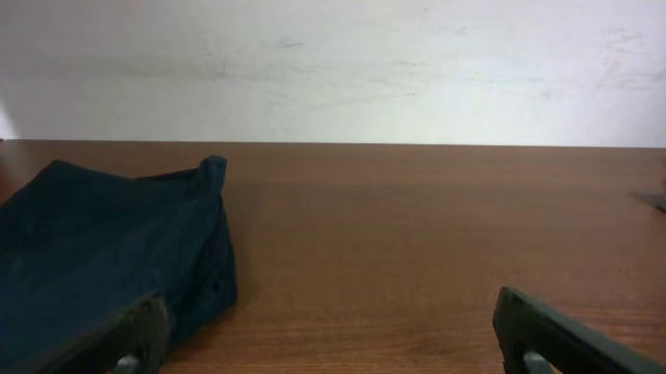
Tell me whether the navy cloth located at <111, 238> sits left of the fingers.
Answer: yes
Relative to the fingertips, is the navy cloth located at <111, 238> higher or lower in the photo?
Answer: higher
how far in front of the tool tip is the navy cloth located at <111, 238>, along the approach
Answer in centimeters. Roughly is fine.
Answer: 17 cm
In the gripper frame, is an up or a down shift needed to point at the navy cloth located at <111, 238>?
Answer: down
